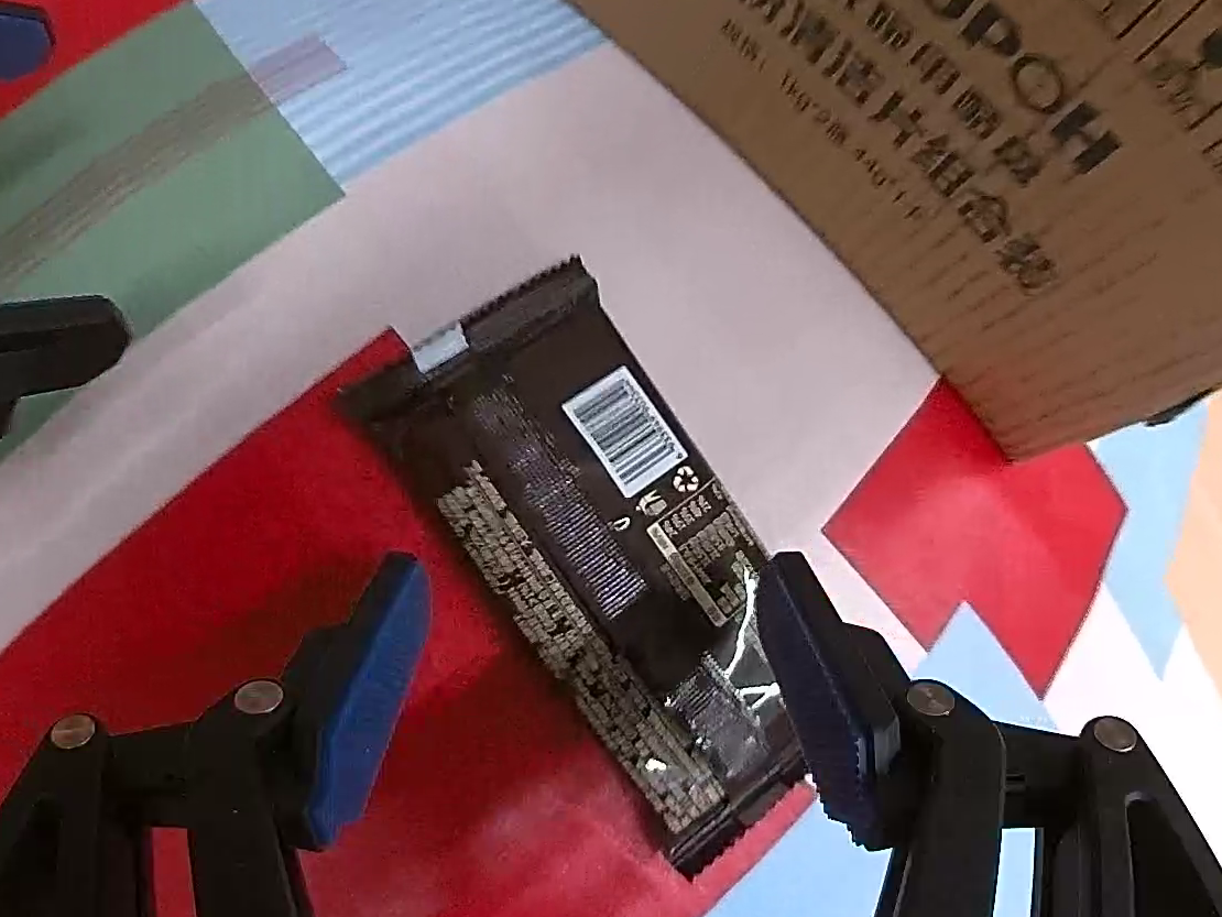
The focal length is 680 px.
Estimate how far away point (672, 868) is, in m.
0.12
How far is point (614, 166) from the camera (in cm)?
18.2
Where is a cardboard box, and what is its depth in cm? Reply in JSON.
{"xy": [1051, 83], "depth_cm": 10.2}
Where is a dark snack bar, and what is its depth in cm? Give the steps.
Location: (525, 415)
Edge pixels: (522, 631), (723, 486)
Apparent size = √((723 - 522)² + (631 - 486)²) = 248 px
Physical size ≈ 5.1 cm
Distance from the camera = focal length × physical size / apparent size = 680 × 5.1 / 248 = 14.0 cm
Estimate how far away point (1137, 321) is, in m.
0.12
